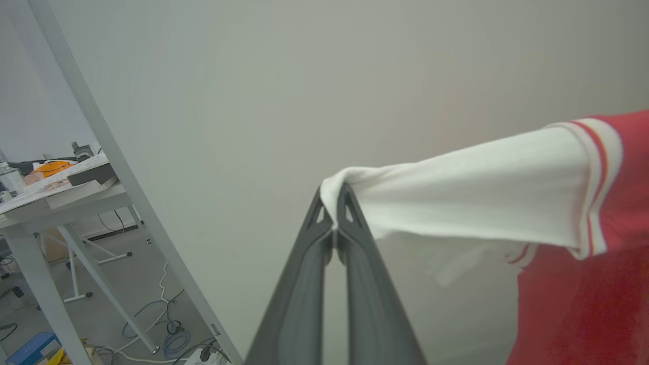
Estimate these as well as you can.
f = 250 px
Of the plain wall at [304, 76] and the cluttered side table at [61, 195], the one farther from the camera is the cluttered side table.
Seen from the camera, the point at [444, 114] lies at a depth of 34.7 cm.
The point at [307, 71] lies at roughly 32.0 cm from the camera.
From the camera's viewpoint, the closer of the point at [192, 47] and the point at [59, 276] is the point at [192, 47].
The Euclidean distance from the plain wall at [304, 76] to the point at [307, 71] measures 0.7 cm.
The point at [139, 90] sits 31.6 cm from the camera.
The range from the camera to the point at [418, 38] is 31.3 cm.
